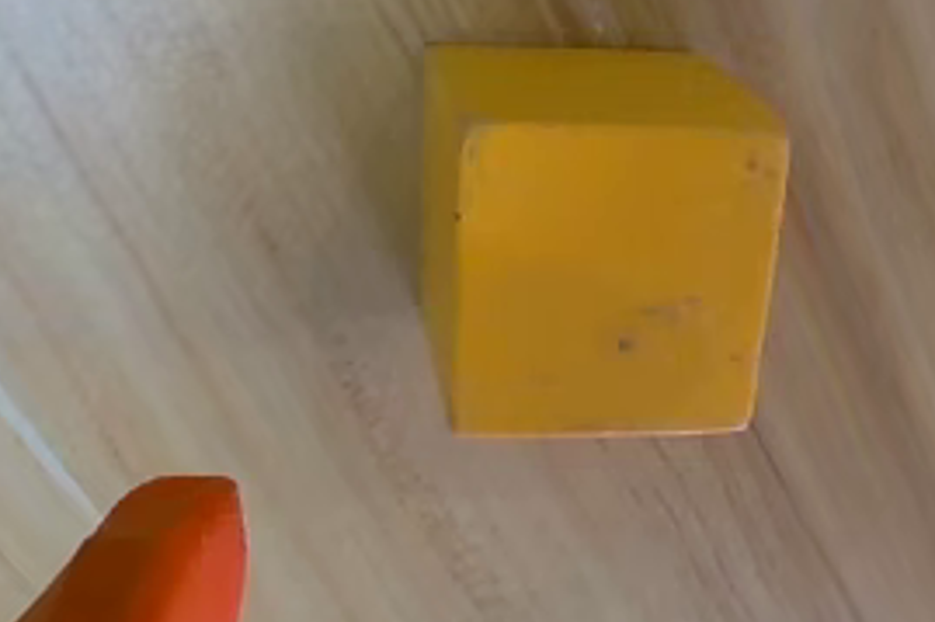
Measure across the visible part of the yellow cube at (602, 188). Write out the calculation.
True size ≈ 5.1 cm
Endpoints: (593, 436), (607, 51)
Size in pixels = √((607 - 593)² + (436 - 51)²) = 385 px
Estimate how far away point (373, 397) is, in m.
0.209
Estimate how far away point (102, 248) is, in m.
0.190
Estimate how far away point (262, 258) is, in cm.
19.5
